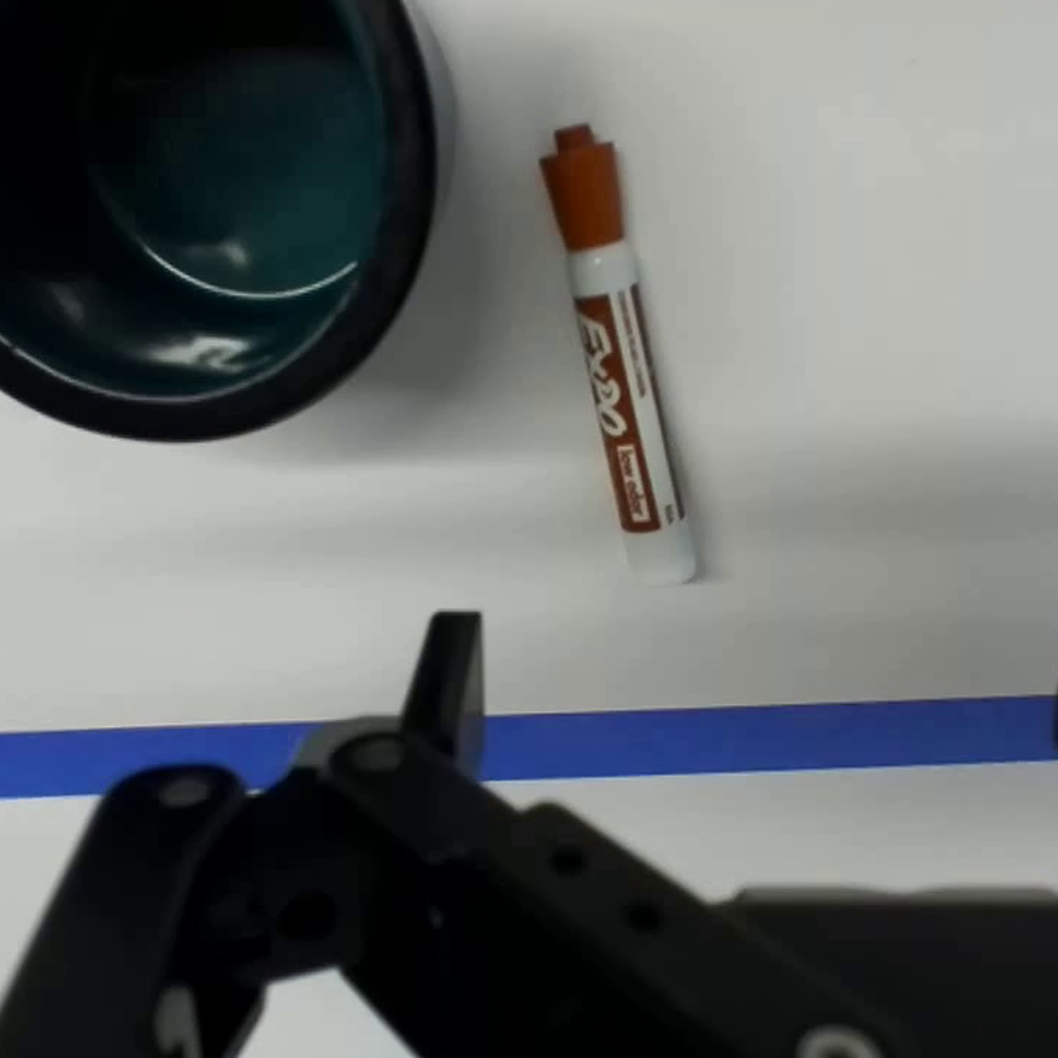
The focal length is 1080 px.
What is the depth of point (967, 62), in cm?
26.3
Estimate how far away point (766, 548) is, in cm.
31.1
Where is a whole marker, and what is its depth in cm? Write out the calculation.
Position in the image: (623, 368)
Edge pixels: (571, 126), (665, 582)
Apparent size = √((665 - 571)² + (582 - 126)²) = 466 px
Real size ≈ 12.3 cm
Distance = focal length × real size / apparent size = 1080 × 12.3 / 466 = 28.5 cm
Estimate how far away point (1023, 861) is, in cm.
35.6
